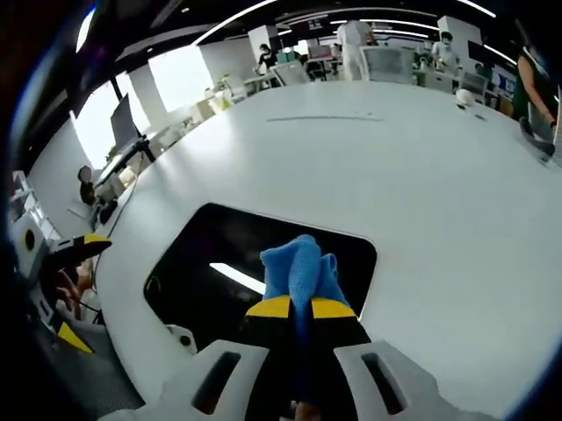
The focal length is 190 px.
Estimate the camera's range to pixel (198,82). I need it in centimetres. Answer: Approx. 365.4 cm
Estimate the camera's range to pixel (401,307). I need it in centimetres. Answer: Approx. 10.7 cm
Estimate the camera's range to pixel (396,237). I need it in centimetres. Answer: Approx. 14.7 cm
